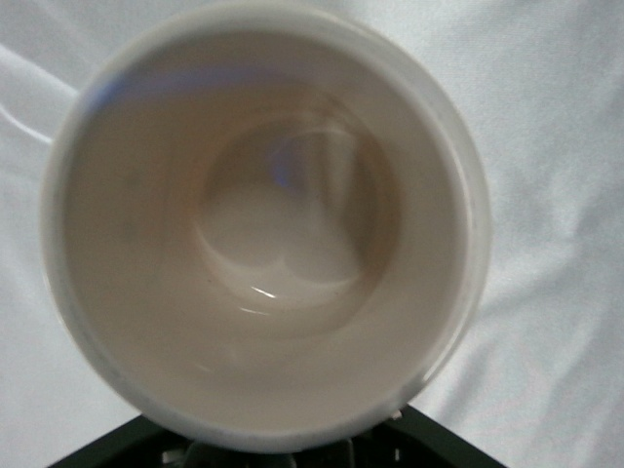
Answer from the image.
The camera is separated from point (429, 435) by 9.9cm.
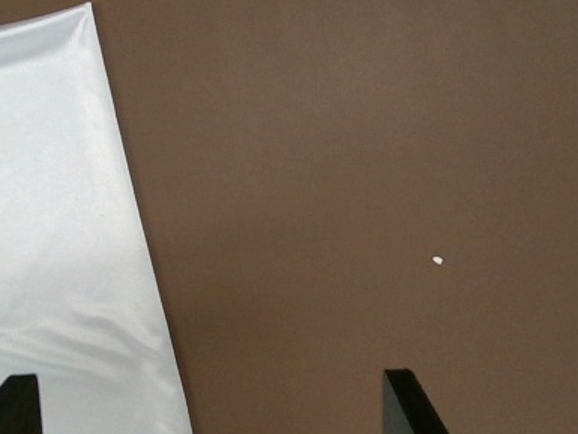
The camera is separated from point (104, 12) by 59.9cm.
